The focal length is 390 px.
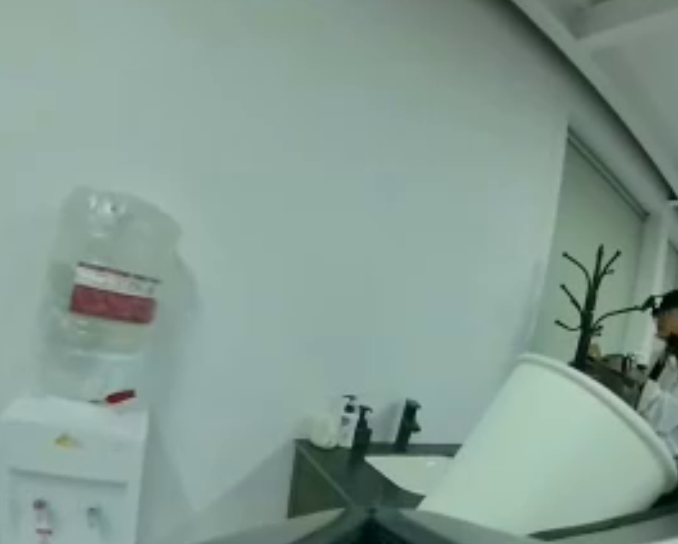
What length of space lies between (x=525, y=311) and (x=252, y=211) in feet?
4.112

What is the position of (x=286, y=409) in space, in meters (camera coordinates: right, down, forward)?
(-0.165, 0.416, 1.127)

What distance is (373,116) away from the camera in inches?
49.75

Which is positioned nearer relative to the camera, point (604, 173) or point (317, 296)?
point (317, 296)

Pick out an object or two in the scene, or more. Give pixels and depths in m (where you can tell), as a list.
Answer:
- cup (553, 447): 0.105 m
- white water dispenser (73, 481)

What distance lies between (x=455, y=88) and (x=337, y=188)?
680 millimetres

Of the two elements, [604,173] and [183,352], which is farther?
[604,173]

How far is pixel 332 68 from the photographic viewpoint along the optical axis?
1.198 meters

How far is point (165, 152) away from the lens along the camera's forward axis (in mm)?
988

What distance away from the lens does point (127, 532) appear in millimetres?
673

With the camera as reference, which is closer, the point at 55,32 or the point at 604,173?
the point at 55,32

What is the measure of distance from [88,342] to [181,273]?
13.75 inches

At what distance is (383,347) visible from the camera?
1.282 m

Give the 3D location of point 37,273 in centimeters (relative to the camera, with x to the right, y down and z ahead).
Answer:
(-74.6, -1.8, 84.3)

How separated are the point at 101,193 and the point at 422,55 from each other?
3.892 feet

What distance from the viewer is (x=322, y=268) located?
46.51 inches

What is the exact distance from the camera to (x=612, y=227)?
2301mm

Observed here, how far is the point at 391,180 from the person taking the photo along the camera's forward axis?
4.240ft
